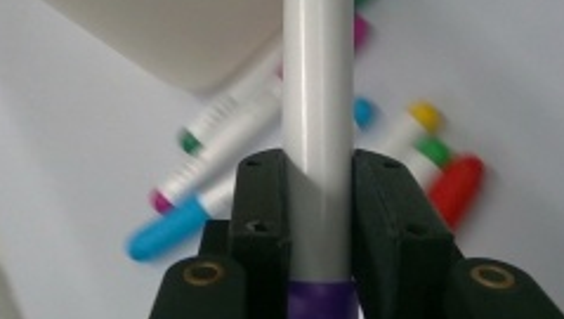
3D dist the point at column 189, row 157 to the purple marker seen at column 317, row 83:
159 millimetres
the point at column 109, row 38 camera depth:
211 millimetres
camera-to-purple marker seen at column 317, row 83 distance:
106 millimetres
